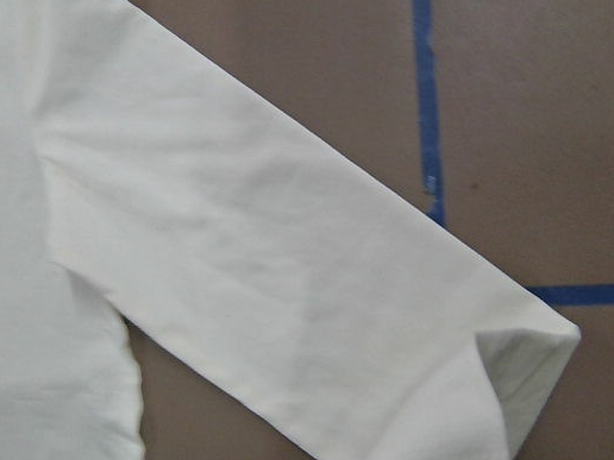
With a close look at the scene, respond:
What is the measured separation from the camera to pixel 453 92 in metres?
0.291

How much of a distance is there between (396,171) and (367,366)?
0.346ft

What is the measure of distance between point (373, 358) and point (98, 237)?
17.9 centimetres

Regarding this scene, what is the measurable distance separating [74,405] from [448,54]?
0.961 ft

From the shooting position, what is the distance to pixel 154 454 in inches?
12.41

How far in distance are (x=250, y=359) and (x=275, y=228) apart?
7.5 cm

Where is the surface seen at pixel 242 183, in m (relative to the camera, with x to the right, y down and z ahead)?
(-0.037, -0.026, 0.315)

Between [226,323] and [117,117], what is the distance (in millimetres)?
143

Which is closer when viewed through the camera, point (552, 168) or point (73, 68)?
point (552, 168)

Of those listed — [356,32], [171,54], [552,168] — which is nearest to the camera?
[552,168]

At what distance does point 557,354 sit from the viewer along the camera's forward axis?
269 millimetres

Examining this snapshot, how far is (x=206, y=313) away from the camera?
313 millimetres

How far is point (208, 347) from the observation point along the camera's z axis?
31.2 centimetres

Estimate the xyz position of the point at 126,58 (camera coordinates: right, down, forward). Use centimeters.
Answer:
(-10.9, -10.4, 33.7)

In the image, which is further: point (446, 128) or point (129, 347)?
point (129, 347)

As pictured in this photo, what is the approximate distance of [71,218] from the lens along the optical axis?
0.337m

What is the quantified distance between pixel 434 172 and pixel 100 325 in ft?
0.698

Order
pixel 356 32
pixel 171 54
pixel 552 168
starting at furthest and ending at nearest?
pixel 171 54
pixel 356 32
pixel 552 168

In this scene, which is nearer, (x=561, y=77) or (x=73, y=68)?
(x=561, y=77)

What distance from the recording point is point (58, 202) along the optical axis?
34.1 centimetres

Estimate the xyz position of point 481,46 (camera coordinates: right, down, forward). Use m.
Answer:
(0.090, -0.095, 0.289)

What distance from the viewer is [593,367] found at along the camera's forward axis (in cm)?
26.7

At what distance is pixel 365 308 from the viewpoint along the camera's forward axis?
0.293 metres
